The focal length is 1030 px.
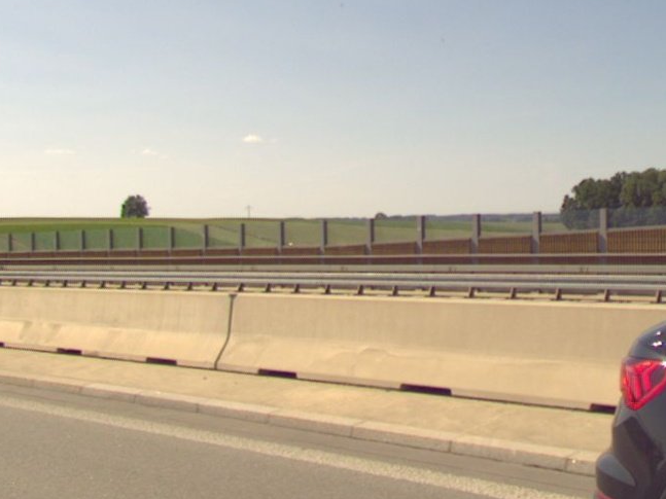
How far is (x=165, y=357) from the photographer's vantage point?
38.7 feet

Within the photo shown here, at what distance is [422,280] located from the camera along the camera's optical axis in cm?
2673

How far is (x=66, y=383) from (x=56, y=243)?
32792mm

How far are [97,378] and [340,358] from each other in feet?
9.93

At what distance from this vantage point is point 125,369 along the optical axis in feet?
38.5

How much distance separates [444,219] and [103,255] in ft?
121

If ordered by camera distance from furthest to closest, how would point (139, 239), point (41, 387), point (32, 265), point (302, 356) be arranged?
point (32, 265)
point (139, 239)
point (41, 387)
point (302, 356)

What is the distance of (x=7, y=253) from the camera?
46.1 m

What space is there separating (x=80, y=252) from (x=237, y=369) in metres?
32.2

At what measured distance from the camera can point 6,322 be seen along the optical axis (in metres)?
14.8

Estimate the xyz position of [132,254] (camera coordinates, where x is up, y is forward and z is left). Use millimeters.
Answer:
(-190, 39136, 7400)

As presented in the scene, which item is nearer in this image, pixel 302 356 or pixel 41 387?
pixel 302 356

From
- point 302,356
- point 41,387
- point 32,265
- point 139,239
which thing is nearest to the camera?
point 302,356

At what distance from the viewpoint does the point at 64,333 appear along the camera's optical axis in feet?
44.8

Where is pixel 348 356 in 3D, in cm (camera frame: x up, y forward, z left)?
(-99, 988, -16)

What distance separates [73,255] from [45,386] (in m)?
31.8

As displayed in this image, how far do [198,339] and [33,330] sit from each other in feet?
11.8

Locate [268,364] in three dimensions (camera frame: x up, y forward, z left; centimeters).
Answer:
(-114, 1060, 64)

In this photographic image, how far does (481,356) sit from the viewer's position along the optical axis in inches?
146

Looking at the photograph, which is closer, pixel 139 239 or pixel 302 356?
pixel 302 356

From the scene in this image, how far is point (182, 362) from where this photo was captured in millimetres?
11637

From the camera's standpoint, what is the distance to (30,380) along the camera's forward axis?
12.0m
